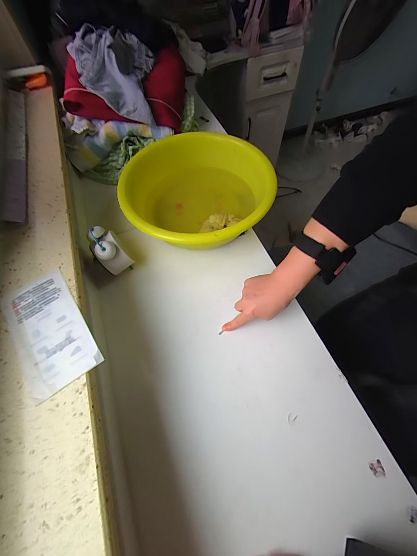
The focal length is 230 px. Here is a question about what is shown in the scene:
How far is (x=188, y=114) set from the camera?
748 mm

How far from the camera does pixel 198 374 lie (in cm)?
43.8

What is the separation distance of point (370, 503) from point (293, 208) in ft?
5.228

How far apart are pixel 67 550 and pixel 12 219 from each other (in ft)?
1.529

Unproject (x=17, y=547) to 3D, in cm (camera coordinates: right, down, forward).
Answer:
(-18.7, 26.5, 23.0)

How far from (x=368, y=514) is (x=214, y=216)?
554 mm

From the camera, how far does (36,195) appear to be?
47.0cm

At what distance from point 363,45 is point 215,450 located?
1857 millimetres

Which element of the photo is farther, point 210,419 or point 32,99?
point 32,99

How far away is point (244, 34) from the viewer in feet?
3.478

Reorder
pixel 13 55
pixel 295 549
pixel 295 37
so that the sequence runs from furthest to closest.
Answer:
pixel 295 37, pixel 13 55, pixel 295 549

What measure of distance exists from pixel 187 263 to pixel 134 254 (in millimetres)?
128

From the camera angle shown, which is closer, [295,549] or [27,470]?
[27,470]

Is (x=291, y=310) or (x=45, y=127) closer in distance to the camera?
(x=291, y=310)

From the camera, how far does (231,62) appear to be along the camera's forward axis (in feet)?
3.548

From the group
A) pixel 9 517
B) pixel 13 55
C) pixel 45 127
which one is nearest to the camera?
pixel 9 517

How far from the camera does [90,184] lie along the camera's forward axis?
2.248 feet

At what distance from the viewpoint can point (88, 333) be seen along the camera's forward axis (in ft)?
1.082

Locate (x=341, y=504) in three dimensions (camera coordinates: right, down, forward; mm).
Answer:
(191, 325, 337)

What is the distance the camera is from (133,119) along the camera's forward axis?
631 mm

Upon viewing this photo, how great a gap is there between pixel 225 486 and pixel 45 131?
82.3cm

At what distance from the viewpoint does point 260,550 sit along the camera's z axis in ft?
1.040

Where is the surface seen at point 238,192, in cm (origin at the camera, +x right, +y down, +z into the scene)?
(7.9, -22.5, 62.0)
